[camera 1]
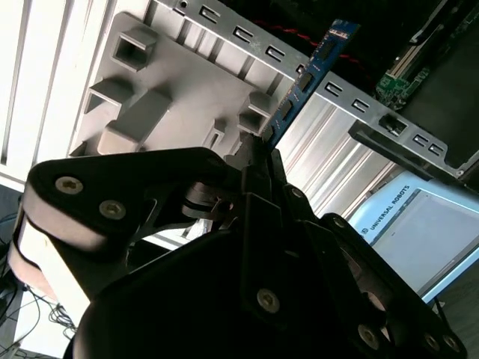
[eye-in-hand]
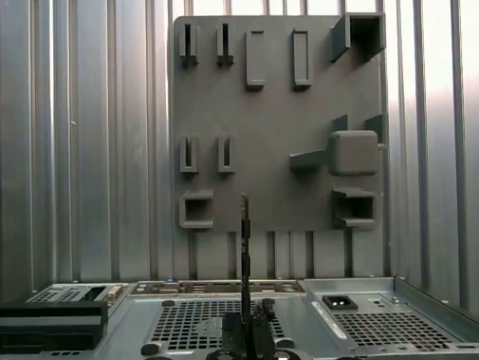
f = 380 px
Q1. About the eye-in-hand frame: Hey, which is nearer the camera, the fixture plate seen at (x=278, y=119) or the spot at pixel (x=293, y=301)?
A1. the spot at pixel (x=293, y=301)

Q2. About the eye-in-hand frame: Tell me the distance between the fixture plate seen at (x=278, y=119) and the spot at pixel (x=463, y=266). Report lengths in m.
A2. around 0.242 m

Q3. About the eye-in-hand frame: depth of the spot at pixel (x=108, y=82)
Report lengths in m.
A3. around 0.374 m

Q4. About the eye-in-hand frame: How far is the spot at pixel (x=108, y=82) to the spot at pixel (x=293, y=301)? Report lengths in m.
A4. around 0.273 m

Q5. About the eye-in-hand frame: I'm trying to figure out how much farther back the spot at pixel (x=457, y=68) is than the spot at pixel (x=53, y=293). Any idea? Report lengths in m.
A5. around 0.063 m

